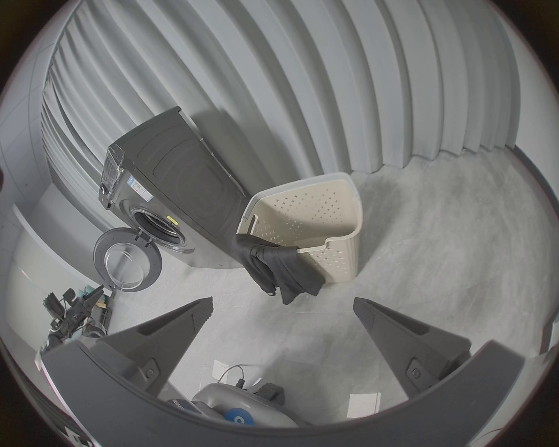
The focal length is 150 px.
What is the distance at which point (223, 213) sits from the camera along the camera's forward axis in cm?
72.5

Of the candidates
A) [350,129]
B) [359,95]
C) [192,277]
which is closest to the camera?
[359,95]

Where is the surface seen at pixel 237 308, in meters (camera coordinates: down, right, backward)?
(0.448, -0.225, -0.712)

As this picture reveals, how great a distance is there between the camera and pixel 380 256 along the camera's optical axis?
0.56 metres

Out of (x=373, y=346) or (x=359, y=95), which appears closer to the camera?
(x=373, y=346)

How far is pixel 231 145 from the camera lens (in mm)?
846

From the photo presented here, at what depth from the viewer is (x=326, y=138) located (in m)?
0.73

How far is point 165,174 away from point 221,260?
0.51 meters

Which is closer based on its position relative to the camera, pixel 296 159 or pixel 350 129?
pixel 350 129

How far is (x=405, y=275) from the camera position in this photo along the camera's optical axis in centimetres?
46.6

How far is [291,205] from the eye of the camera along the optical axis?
61.5 cm

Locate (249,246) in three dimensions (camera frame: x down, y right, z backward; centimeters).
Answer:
(6.9, -9.0, -42.9)

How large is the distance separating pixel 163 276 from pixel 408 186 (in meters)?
2.11

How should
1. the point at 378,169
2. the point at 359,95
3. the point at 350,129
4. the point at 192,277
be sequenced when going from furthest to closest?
the point at 192,277, the point at 378,169, the point at 350,129, the point at 359,95

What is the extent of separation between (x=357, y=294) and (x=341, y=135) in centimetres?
79.6

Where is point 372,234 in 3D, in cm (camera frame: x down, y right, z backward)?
(5.5, 42.6, -63.4)

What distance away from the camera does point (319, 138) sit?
765 mm

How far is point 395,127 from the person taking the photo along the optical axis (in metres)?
0.60

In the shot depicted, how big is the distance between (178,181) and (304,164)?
0.68 meters

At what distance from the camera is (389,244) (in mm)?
568

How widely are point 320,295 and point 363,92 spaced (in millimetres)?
941

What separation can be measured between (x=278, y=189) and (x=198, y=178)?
1.216ft

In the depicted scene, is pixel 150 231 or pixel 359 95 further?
pixel 150 231
